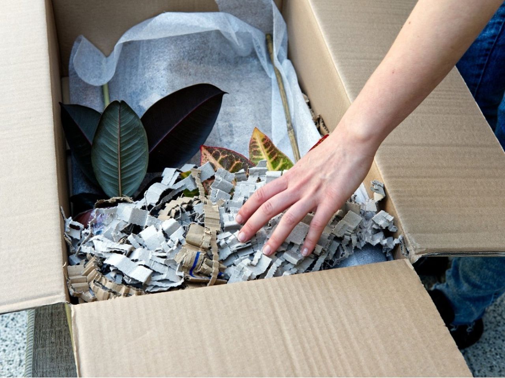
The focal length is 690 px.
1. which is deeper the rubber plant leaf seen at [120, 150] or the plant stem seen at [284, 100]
The plant stem.
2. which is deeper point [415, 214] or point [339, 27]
Point [339, 27].
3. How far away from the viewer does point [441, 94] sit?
90.7 centimeters.
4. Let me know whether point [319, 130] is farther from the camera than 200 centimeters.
No.
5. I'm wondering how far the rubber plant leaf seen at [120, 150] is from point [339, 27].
34.8 centimeters.
